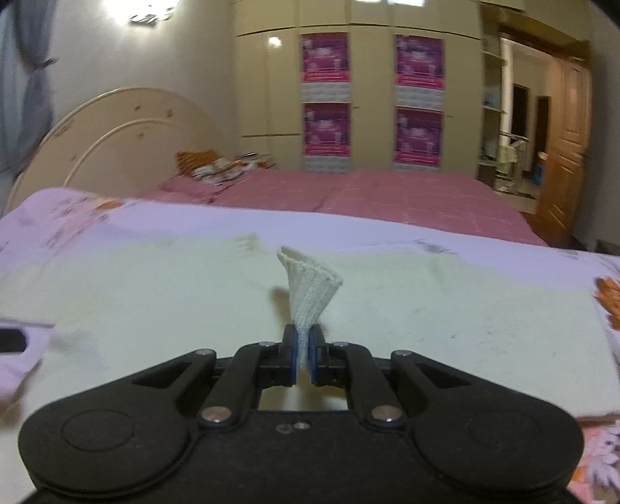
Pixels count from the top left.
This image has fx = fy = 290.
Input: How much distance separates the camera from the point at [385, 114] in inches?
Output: 80.5 inches
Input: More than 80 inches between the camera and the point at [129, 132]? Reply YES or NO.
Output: NO
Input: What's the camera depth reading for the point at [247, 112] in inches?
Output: 89.3 inches
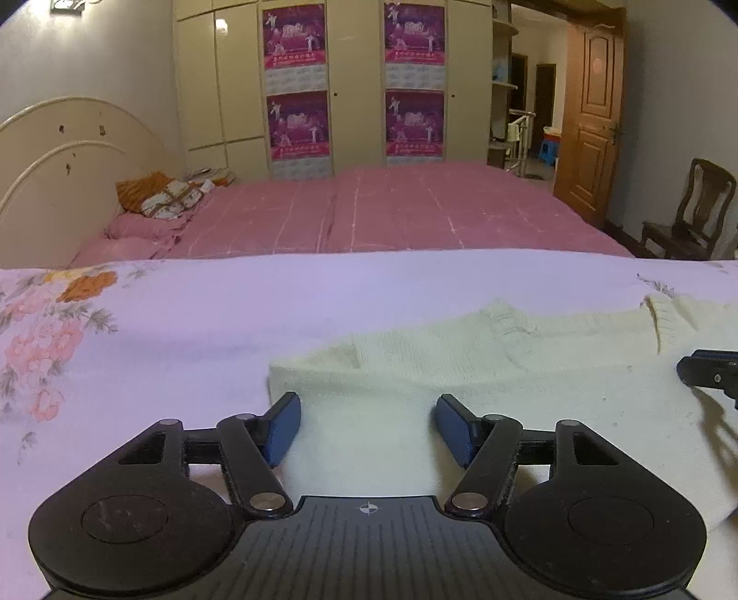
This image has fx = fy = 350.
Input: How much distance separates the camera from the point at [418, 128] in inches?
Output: 80.5 inches
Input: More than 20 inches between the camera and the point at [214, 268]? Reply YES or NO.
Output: NO
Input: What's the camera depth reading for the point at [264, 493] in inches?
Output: 2.6 inches
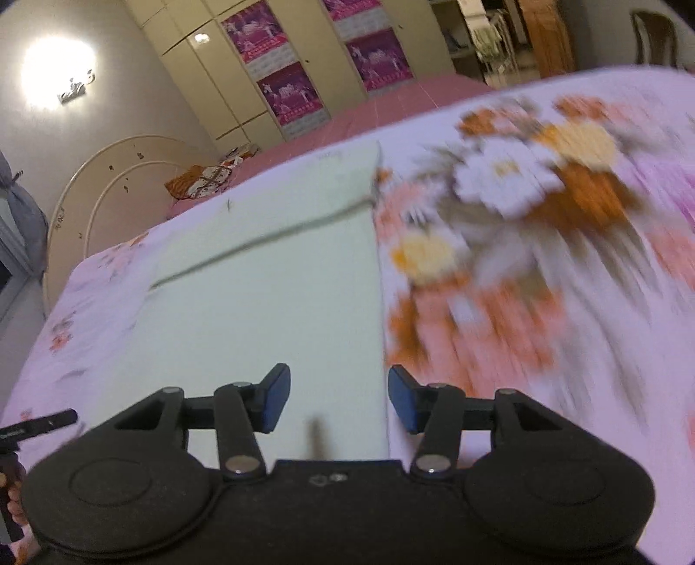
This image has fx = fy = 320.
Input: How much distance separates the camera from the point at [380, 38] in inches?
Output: 73.7 inches
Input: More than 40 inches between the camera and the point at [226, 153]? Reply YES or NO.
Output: YES
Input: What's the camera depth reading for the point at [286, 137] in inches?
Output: 97.9 inches
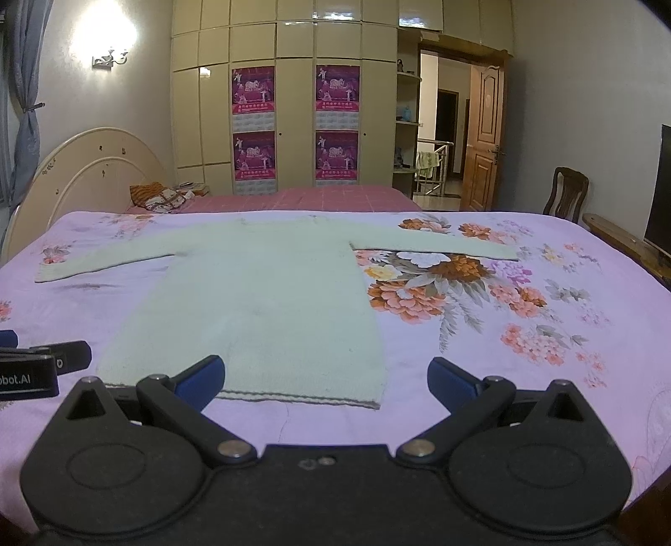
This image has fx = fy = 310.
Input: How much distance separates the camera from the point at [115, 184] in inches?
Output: 63.2 inches
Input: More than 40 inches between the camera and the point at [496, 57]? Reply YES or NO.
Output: YES
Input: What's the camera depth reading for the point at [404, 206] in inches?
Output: 76.2 inches
